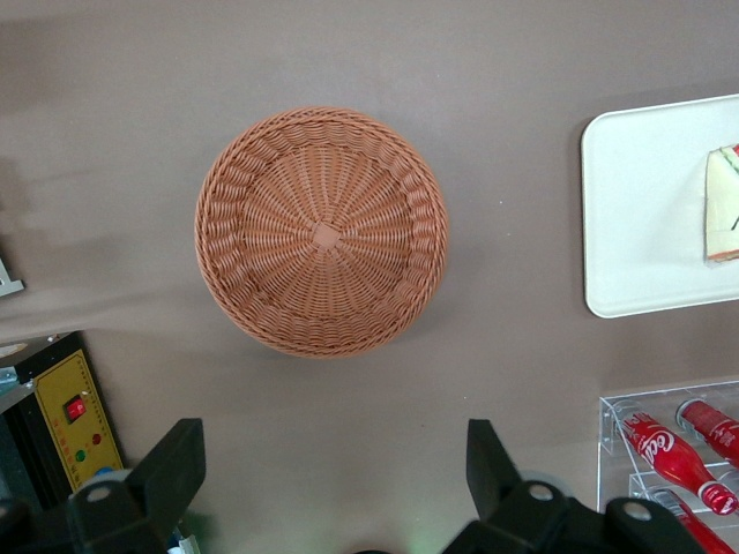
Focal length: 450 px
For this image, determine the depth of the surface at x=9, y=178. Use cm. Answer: 54.5 cm
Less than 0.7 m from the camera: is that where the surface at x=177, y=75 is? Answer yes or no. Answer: yes
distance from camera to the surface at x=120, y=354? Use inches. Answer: 23.7 in
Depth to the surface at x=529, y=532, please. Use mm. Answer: 89 mm
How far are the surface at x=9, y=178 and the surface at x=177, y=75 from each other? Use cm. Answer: 24.4 cm
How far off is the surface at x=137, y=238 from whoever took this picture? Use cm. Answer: 56.7 cm
